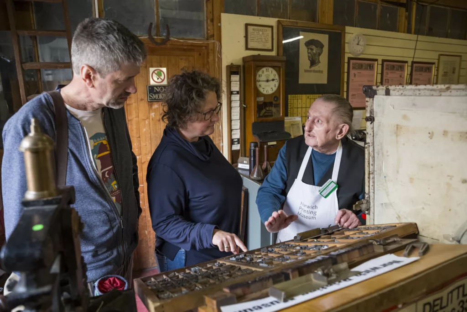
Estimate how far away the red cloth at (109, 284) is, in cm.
88.5
